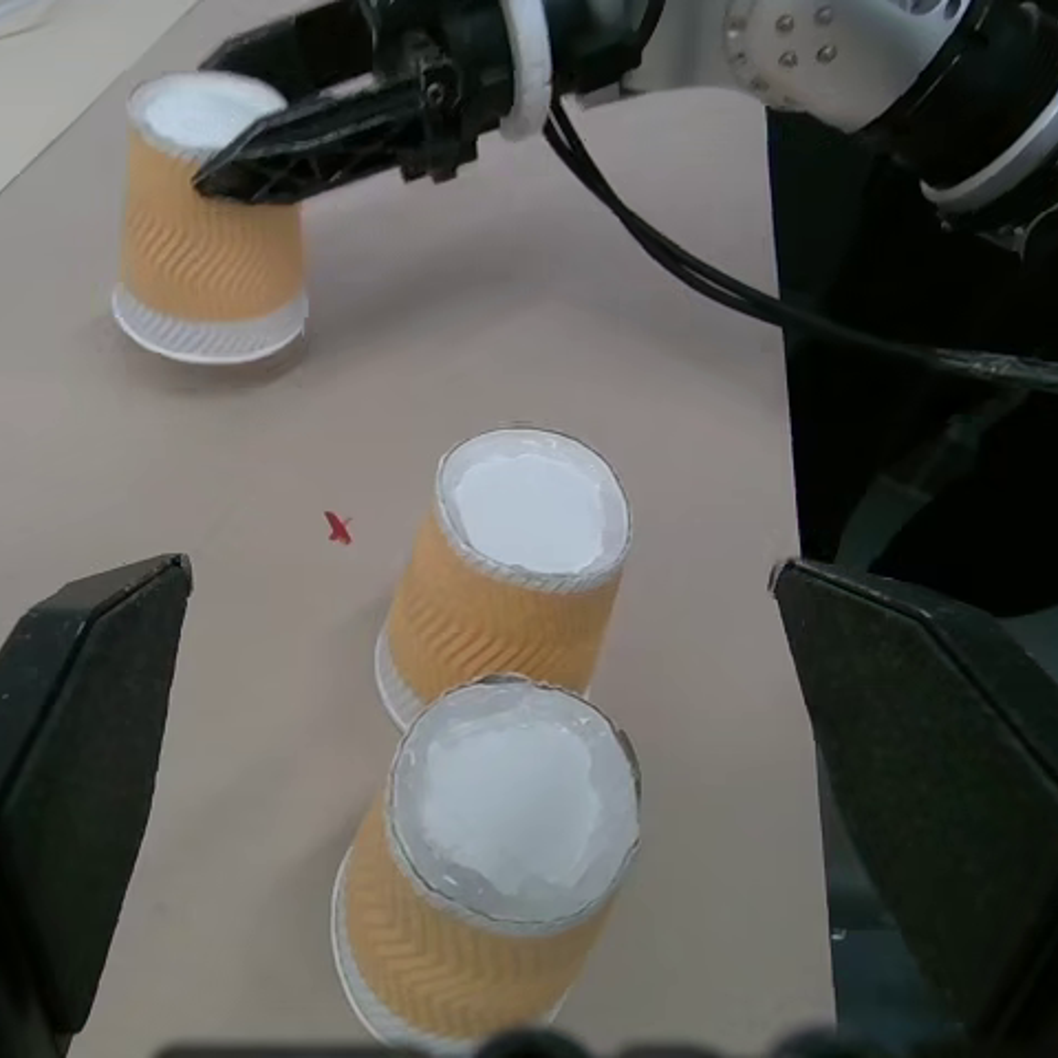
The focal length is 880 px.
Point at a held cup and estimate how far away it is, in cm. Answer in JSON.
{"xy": [217, 219], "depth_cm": 29.6}
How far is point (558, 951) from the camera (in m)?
0.164
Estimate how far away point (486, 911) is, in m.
0.152
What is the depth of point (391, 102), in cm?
27.5
